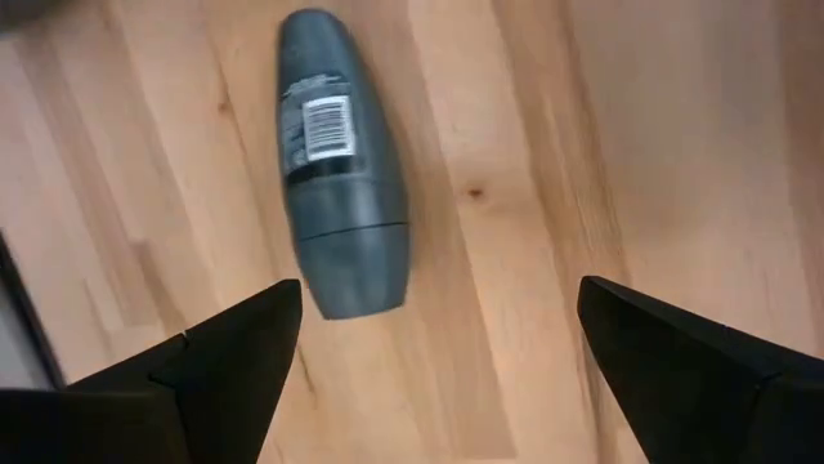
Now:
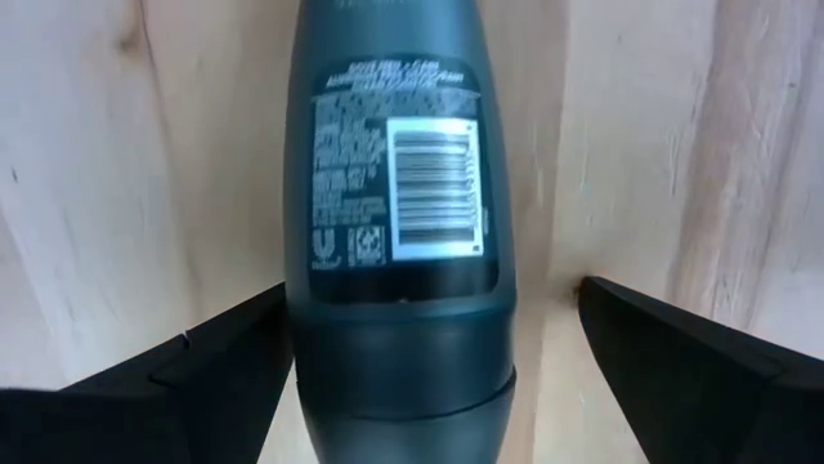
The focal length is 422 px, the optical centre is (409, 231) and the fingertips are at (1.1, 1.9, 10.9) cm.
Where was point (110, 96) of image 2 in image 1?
[217, 133]
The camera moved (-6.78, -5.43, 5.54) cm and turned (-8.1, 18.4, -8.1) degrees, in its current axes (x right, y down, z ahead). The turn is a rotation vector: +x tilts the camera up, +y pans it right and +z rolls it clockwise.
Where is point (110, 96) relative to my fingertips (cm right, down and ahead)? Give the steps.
In image 1: (217, 133)
Lens distortion: small
Corrected for the turn = (217, 133) rotated by (8.1, -18.4, 8.1) degrees = (26, -12)
Parallax in y = -12 - 96 = -108 px
Pixels from centre = -12 - 231 = -243 px
Depth = (focal length · move down - pixels from centre · move ahead) / parallax = (422 · (-5.43) - (-243) · 5.54) / (-108) = (-2291.46 - (-1346.22)) / (-108) = -945.24 / (-108) = 8.8 cm
Right of the camera = (x - centre x) · depth / focal length = (110 - 409) · 8.8 / 422 = -6.2 cm
Down from the camera = (y - centre y) · depth / focal length = (96 - 231) · 8.8 / 422 = -2.8 cm
From the fingertips = (right, down, depth) - fingertips = (-6.2, -2.8, 8.8) - (1.1, 1.9, 10.9) = (-7.3, -4.7, -2.1) cm
Would the fingertips close on that exact spot? no
